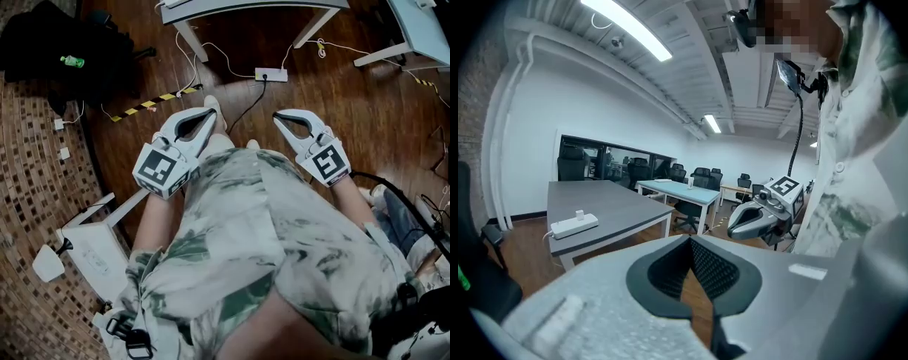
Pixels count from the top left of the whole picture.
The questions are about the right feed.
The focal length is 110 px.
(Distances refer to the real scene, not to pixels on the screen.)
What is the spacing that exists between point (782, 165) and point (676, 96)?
3.636 m

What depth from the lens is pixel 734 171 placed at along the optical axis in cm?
350.1

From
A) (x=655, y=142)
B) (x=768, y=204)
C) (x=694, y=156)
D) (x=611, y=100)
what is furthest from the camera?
(x=694, y=156)

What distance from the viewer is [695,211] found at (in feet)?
5.301

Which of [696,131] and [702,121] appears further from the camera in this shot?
[696,131]

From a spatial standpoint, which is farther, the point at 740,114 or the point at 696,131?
the point at 696,131

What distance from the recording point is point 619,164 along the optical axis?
2.312 metres

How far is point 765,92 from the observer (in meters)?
1.275

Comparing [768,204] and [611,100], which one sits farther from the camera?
[611,100]

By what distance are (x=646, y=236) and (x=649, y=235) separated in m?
0.047

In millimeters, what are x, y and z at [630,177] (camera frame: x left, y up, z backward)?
(1010, 51, -2056)

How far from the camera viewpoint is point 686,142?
4.136 meters

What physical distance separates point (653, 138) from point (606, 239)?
2.770 metres

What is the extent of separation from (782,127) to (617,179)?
14.782 ft

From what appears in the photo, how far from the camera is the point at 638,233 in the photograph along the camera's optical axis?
148.0 cm

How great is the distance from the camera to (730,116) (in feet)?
7.998

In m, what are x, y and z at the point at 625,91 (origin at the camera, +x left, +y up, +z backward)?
(1.163, 1.779, -1.767)

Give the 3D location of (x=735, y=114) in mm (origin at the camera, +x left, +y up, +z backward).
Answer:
(-1452, 1849, -2698)

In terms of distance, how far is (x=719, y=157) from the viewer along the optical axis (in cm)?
374.4

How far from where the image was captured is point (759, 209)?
0.216m

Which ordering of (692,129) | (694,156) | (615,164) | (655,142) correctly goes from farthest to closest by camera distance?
(694,156)
(692,129)
(655,142)
(615,164)

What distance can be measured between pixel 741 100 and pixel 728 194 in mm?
2797

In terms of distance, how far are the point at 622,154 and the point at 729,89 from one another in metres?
2.645
